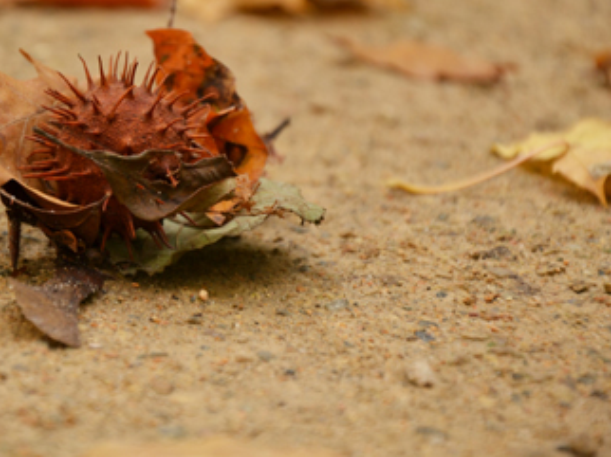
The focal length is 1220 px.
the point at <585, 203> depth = 372 mm
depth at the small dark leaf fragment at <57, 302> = 291 mm
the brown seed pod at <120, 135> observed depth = 295 mm
